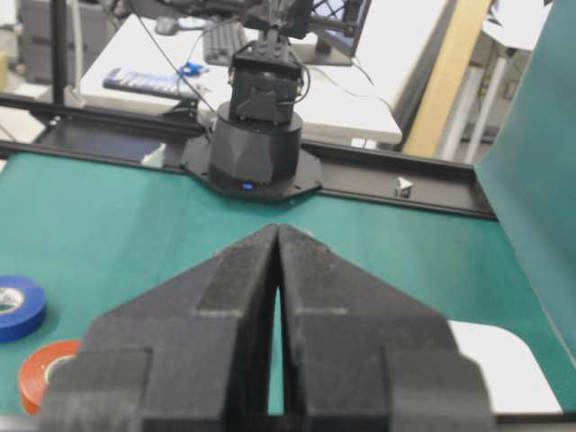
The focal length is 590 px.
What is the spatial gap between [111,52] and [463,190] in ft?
2.70

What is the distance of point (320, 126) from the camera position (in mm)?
1193

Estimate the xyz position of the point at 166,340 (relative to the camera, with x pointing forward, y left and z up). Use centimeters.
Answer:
(8.2, 1.6, -1.6)

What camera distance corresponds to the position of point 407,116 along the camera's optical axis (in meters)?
2.59

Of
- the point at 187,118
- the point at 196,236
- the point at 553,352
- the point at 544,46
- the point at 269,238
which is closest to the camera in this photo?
the point at 269,238

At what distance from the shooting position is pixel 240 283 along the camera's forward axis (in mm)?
98

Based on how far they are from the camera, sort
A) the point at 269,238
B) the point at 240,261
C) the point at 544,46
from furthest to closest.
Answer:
the point at 544,46
the point at 269,238
the point at 240,261

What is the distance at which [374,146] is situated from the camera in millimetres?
1309

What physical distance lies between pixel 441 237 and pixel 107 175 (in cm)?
44.9

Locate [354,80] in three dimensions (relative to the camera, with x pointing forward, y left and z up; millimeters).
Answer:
(1484, -178, 365)

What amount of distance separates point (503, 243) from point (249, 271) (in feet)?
2.49

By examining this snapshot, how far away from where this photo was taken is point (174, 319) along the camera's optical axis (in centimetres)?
8.8

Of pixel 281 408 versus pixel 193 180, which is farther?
pixel 193 180

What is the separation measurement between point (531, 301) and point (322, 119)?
2.099 feet

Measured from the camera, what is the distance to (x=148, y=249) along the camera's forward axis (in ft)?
2.11

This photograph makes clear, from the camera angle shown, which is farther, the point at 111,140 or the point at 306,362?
the point at 111,140

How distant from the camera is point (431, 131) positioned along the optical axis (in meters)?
2.55

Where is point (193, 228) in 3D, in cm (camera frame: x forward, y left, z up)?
(69.6, 10.8, -0.5)

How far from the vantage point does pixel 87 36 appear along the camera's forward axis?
286.0 cm

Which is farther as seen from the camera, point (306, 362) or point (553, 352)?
point (553, 352)

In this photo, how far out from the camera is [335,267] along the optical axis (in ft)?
0.38

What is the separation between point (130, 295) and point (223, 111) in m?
0.31
